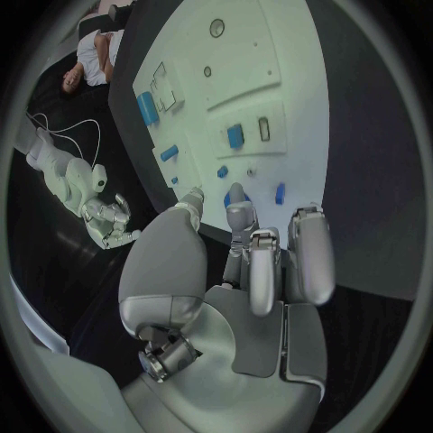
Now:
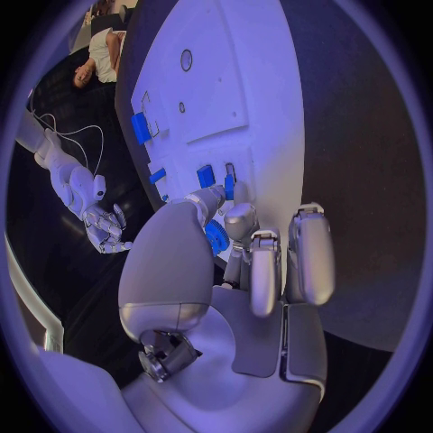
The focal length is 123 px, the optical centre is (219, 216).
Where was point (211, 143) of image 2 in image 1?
[240, 104]
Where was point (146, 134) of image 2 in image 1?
[153, 114]
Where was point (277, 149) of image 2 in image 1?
[307, 102]
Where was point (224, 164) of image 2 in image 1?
[256, 120]
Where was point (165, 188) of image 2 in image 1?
[175, 169]
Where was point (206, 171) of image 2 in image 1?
[237, 129]
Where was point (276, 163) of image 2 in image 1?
[306, 114]
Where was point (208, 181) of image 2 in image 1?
[240, 139]
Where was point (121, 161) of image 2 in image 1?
[115, 163]
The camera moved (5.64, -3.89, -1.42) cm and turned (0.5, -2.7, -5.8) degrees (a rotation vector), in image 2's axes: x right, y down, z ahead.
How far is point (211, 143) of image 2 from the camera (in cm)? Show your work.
Same point in image 1: (240, 104)
Lens distortion: too large to triangulate
Estimated depth: about 15.0 cm
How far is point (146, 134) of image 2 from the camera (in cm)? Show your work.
Same point in image 1: (153, 114)
Lens distortion: too large to triangulate
Estimated depth: about 23.5 cm
